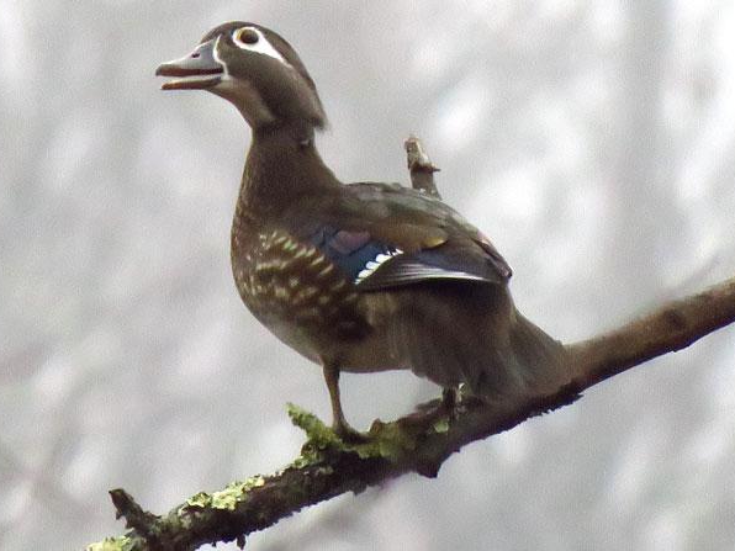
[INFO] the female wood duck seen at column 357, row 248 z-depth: 4 feet.
